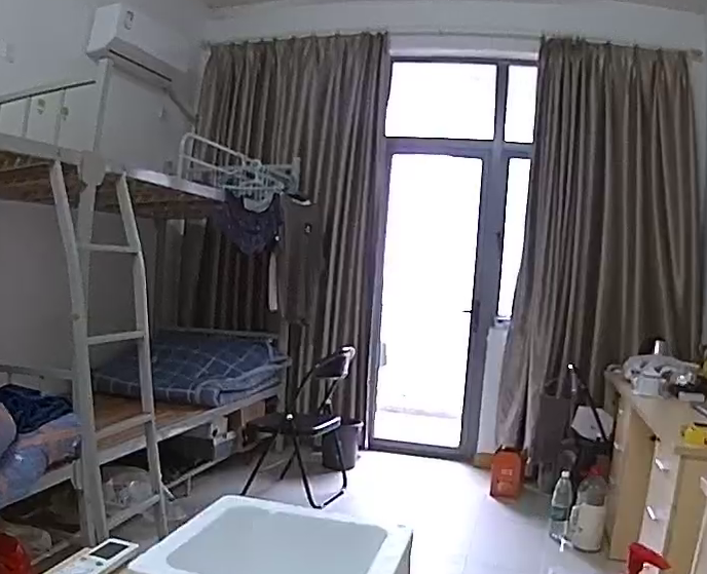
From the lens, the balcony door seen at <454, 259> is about 3.97 m away.
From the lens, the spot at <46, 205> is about 3.10 m away.
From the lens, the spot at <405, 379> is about 4.02 m away.
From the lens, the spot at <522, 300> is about 3.66 m away.
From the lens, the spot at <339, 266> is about 3.96 m away.
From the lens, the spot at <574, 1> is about 3.67 m away.
